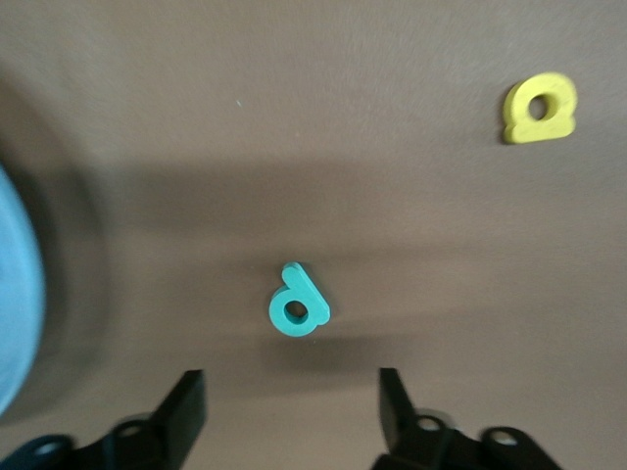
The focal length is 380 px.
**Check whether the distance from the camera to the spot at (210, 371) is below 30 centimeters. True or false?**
True.

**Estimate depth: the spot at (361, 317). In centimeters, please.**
17.8 centimeters.

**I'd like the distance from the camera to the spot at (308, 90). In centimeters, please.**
15.0 centimeters.

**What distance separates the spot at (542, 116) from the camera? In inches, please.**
6.0 inches.

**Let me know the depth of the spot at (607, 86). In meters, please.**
0.149 meters.

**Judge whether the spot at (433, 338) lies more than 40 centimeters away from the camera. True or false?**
False.

